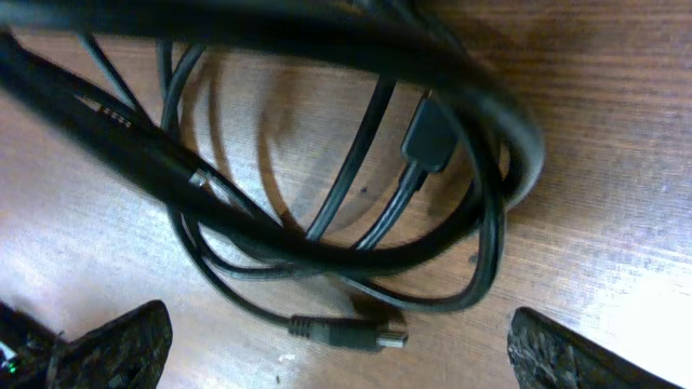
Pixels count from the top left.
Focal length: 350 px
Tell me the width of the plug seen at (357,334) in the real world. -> roughly 1.2 centimetres
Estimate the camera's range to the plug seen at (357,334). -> roughly 15.1 centimetres
